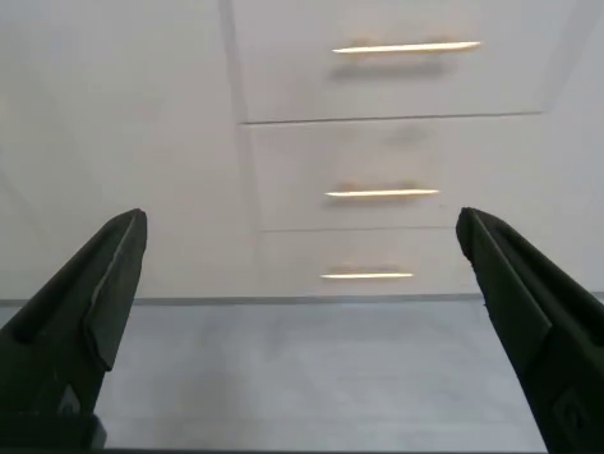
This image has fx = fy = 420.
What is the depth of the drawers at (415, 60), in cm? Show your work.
Physical span: about 41.2 cm
Edges: (239, 60), (563, 60)
Apparent span = 563 - 239 = 324 px
Distance = focal length * physical span / apparent span = 420 * 41.2 / 324 = 53.4 cm
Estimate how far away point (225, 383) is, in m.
0.889
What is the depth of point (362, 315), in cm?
99.1
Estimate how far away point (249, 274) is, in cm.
86.1
